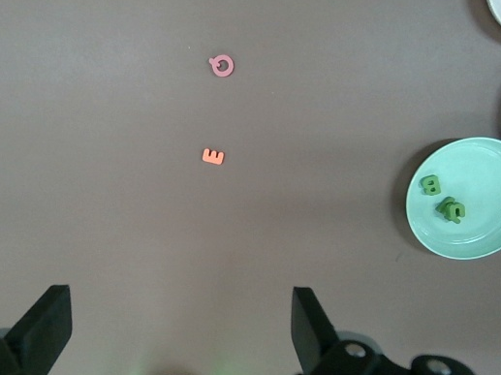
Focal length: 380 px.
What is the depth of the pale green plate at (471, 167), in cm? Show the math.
Physical size: about 19.2 cm
Edge pixels: (458, 140), (458, 259)
Size in pixels = 259 - 140 = 119 px
Depth = focal length * physical size / size in pixels = 380 * 19.2 / 119 = 61.3 cm
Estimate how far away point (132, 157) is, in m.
0.617
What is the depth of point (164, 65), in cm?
58.7
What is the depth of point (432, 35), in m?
0.565
